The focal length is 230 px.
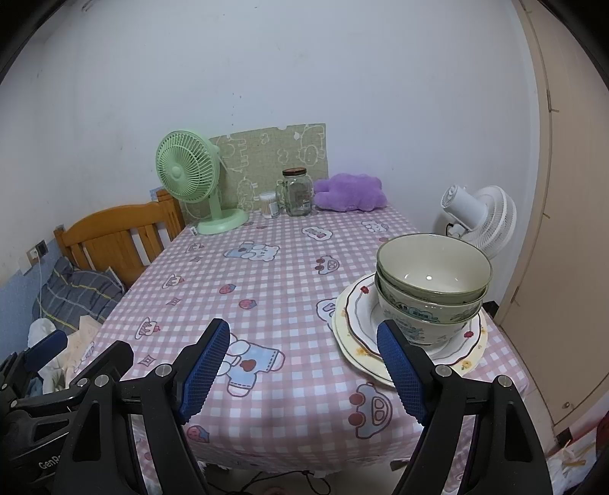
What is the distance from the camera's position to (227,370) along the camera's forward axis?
26.7 cm

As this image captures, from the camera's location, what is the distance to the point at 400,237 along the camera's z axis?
0.26 metres

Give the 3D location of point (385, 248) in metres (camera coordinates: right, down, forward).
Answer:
(0.091, -0.014, 0.244)

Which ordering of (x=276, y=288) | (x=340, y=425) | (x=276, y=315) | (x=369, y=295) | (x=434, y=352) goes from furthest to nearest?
(x=276, y=288) > (x=276, y=315) > (x=369, y=295) > (x=434, y=352) > (x=340, y=425)

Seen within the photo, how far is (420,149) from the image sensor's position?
688 mm

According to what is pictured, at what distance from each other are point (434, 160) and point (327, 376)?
81.6cm

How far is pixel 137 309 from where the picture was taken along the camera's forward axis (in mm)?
379

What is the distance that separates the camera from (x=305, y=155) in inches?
28.15

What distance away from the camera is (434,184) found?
750 millimetres

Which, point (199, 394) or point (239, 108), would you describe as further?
point (239, 108)

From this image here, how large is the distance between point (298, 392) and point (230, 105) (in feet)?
2.60

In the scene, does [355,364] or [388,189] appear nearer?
[355,364]

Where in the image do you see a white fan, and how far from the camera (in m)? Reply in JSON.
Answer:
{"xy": [479, 217], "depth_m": 0.591}

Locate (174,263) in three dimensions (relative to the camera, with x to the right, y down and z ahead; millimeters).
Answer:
(-321, 5, 526)

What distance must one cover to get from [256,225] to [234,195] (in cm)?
18.9

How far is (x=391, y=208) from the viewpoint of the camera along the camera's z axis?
708mm

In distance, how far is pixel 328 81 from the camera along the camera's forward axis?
58.3 centimetres

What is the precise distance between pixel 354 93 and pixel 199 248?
0.67 m
